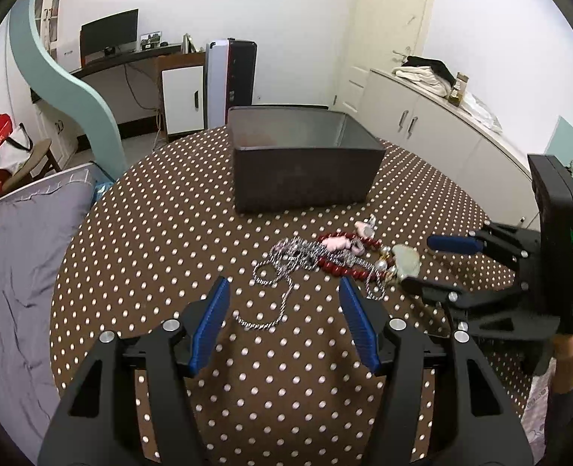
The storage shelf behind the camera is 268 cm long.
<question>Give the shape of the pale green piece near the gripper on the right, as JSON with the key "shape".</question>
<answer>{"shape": "round"}</answer>
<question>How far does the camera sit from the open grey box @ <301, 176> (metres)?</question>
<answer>0.192</answer>
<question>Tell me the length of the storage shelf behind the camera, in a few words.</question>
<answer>268 cm</answer>
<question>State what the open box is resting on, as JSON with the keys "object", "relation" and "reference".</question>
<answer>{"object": "open box", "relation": "on", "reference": "table with a dotted covering"}</answer>
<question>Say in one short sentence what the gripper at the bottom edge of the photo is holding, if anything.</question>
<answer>The gripper at the bottom edge isn't holding anything.</answer>
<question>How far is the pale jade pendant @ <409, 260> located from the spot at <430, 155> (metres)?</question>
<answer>0.983</answer>
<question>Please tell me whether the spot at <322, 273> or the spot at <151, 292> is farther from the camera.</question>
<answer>spot at <322, 273></answer>
